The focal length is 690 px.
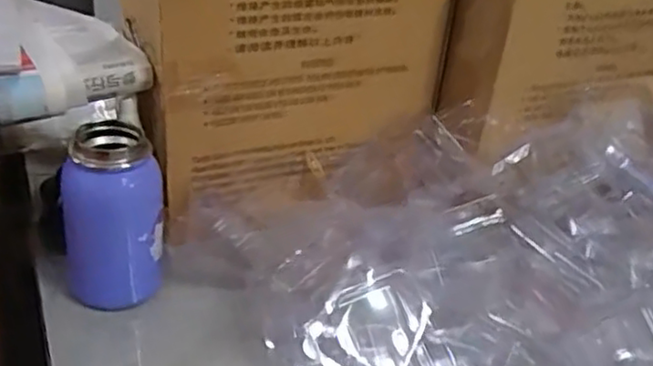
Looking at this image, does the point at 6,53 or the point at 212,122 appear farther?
the point at 212,122

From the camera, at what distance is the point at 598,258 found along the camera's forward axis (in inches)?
25.57

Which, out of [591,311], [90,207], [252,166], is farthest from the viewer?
[252,166]

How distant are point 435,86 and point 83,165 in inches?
13.59

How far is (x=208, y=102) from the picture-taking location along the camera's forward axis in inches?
23.07

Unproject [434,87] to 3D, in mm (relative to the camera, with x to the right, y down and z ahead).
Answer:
(106, -94, 680)

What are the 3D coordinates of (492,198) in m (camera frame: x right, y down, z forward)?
(0.147, 0.014, 0.612)

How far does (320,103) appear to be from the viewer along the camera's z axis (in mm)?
645

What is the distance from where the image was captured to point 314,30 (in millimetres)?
600

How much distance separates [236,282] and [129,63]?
0.669 feet

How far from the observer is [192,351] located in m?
0.544

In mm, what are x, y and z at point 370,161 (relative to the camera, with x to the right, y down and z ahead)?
(44, -22, 695)

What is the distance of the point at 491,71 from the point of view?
0.637 m

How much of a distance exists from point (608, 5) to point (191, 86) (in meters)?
0.399

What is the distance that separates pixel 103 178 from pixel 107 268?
0.082 m

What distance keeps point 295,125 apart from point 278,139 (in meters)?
0.021

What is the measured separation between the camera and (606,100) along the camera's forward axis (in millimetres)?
722

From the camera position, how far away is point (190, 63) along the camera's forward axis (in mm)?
554

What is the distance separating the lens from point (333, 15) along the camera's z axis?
1.970 feet

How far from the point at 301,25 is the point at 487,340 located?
0.301 meters

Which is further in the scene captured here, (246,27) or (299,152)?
(299,152)

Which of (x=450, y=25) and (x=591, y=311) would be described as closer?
(x=591, y=311)

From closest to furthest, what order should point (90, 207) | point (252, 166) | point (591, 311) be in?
point (90, 207), point (591, 311), point (252, 166)
